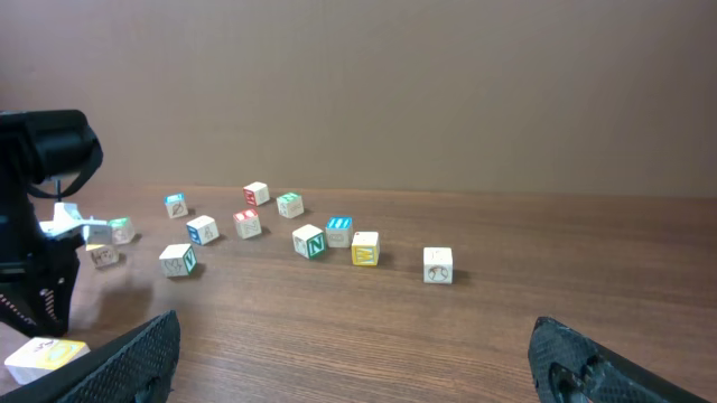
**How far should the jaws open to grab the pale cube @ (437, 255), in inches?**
1.2

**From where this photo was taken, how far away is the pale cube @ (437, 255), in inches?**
15.7

